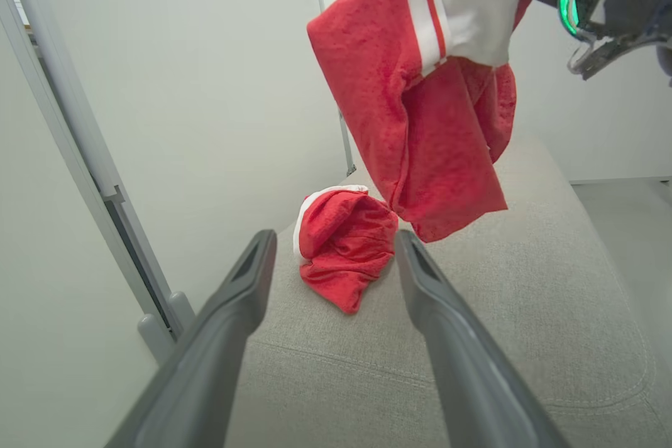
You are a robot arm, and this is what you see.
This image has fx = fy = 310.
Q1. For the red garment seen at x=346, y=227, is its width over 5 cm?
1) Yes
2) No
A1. 1

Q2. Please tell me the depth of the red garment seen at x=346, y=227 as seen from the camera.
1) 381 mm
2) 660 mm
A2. 1

